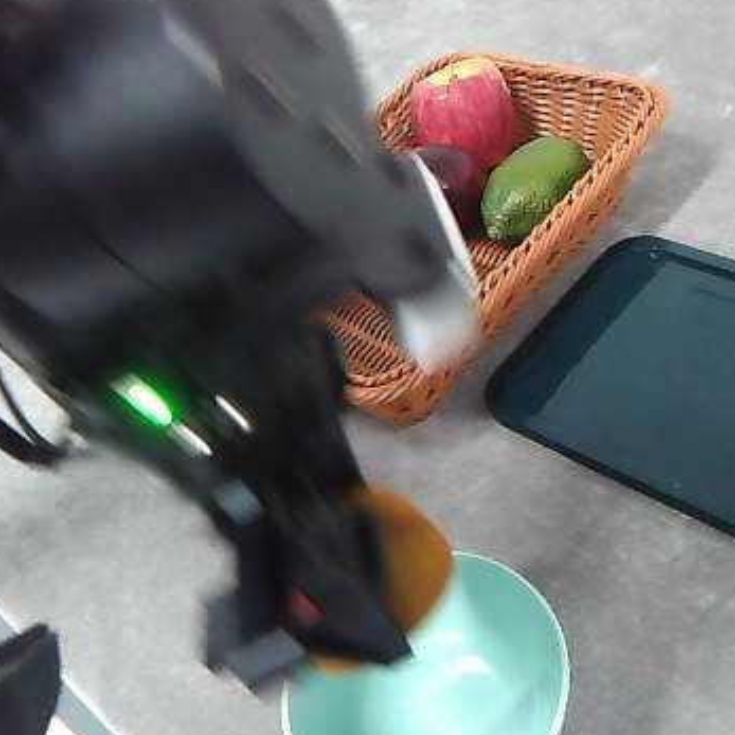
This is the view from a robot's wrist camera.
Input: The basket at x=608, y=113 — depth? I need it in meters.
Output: 0.613 m
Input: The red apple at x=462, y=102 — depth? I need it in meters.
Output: 0.615 m
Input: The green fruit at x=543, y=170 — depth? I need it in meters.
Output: 0.571 m
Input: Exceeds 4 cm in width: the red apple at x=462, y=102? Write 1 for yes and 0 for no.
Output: 1
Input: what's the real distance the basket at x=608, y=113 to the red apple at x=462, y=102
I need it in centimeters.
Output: 9.4 cm
